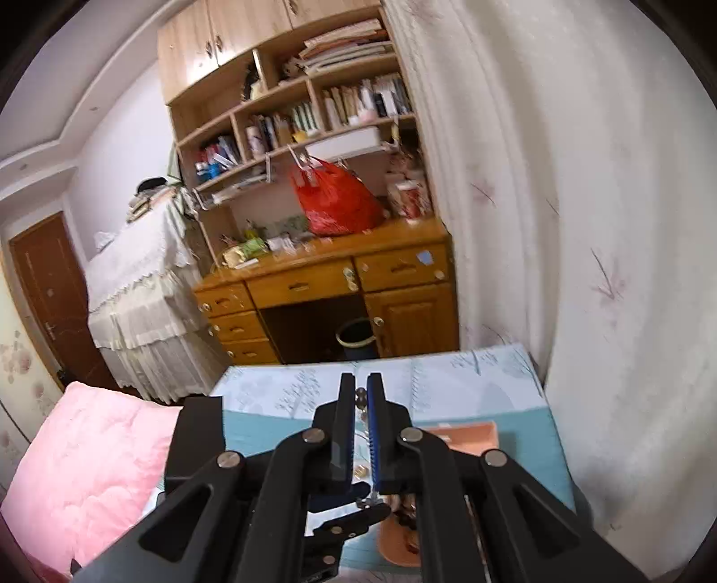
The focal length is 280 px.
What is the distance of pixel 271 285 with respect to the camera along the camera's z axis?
1084 mm

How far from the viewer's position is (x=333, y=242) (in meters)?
1.100

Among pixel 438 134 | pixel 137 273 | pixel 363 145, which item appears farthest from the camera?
pixel 137 273

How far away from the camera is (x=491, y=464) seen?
62 mm

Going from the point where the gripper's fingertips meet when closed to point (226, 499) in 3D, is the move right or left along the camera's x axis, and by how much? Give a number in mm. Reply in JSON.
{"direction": "left", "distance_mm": 34}

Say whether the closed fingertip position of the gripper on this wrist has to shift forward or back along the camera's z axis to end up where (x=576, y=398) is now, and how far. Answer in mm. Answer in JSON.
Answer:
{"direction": "forward", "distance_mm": 103}

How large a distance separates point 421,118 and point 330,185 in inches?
17.12

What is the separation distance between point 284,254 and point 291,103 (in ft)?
2.486

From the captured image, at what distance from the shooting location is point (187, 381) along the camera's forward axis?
1.396 metres

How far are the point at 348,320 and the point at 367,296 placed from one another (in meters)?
0.481

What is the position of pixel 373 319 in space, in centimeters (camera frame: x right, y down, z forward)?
(5.1, 4.5, 108.7)

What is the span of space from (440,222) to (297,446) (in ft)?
3.472

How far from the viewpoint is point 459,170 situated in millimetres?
494

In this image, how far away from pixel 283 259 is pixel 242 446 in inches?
32.12

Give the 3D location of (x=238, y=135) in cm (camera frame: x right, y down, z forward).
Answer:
(-55.7, -79.4, 98.4)

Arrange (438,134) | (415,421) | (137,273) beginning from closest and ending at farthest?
(415,421) → (438,134) → (137,273)

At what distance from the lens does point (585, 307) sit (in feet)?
0.647

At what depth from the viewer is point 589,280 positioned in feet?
0.603

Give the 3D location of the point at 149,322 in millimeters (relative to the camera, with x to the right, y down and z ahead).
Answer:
(-1162, 77, 1191)

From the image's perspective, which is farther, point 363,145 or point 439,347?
point 439,347

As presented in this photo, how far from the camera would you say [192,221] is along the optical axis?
1218mm

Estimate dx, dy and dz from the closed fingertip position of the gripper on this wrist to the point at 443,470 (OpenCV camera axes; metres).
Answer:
(0.021, 0.006, -0.068)

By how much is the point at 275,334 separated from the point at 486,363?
103.6 cm

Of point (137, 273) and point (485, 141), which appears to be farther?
point (137, 273)

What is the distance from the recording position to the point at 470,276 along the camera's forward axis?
61.1cm

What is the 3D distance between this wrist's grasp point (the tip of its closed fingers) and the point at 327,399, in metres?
0.364
